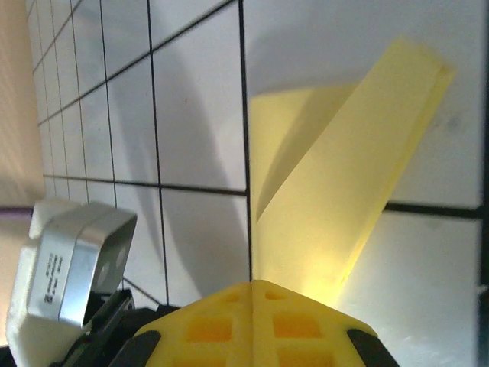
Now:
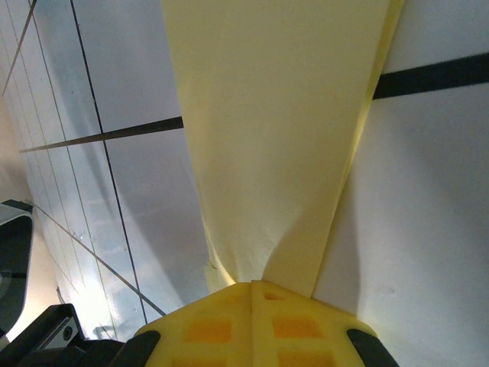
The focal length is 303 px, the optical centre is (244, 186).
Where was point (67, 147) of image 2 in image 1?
[114, 186]
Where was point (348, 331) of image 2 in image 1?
on the gripper
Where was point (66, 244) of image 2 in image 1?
hidden
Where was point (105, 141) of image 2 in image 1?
[162, 190]
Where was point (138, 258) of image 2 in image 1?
[175, 280]
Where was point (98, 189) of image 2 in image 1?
[144, 223]
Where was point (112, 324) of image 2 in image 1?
hidden
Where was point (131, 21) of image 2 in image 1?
[207, 124]
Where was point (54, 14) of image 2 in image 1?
[132, 93]
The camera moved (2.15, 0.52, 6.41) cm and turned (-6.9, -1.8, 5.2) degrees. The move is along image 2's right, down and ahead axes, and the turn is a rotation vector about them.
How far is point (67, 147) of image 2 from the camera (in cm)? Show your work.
Same point in image 1: (114, 186)
Lens distortion: small
With the camera's turn undone = (114, 186) rotated by (6.9, 1.8, -5.2) degrees = (123, 161)
Disparity in x = 123 − 67 = 56 px
Pixels from centre = 123 − 244 = -121 px
Depth = (focal length × move right − pixels from centre × move ahead) / disparity = (303 × 2.15 − (-121) × 6.41) / 56 = (651.45 − (-775.61)) / 56 = 1427.06 / 56 = 25.5 cm
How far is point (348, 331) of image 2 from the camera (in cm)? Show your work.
Same point in image 1: it moves with the camera, so can't triangulate
Depth ≈ 6.2 cm
